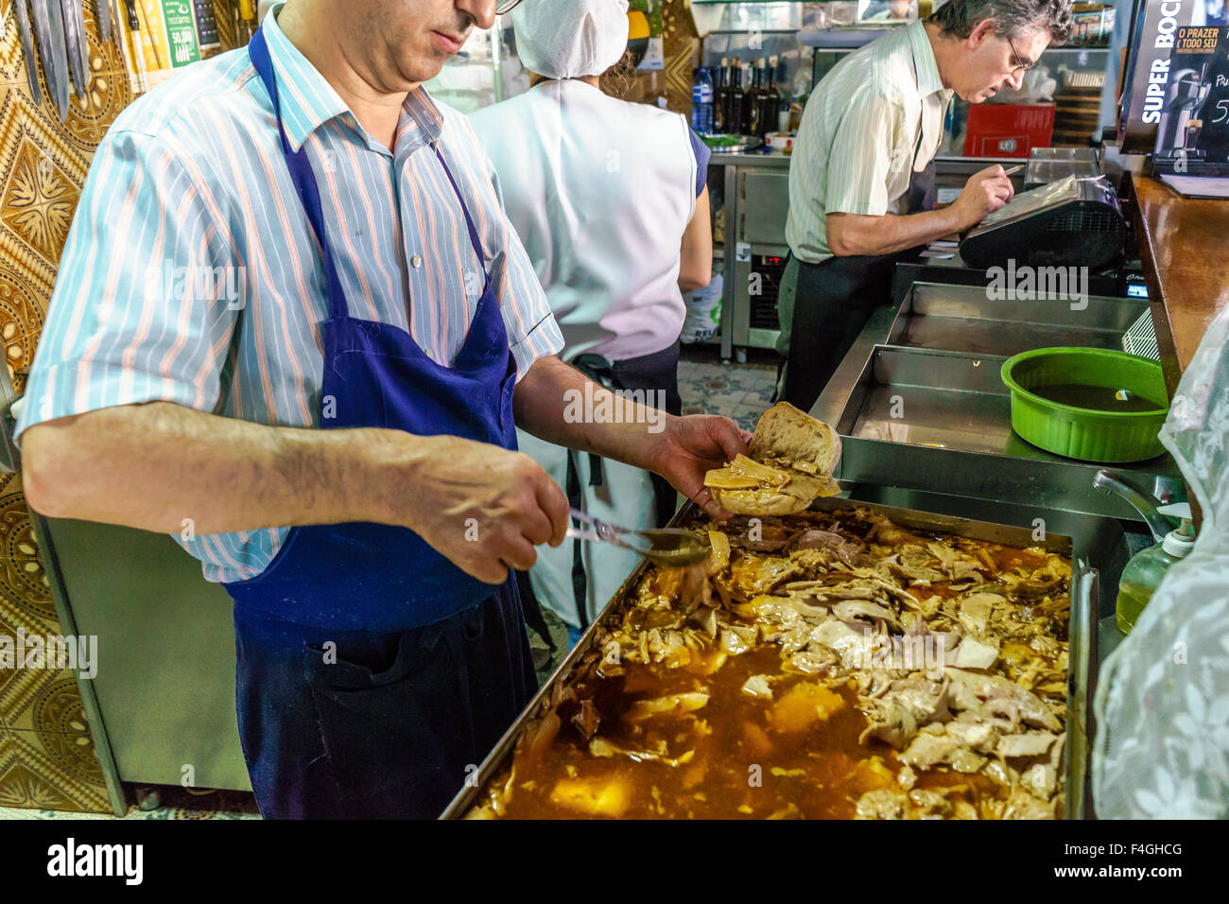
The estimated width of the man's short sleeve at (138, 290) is 0.17 metres.
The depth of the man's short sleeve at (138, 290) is 1.05 metres.
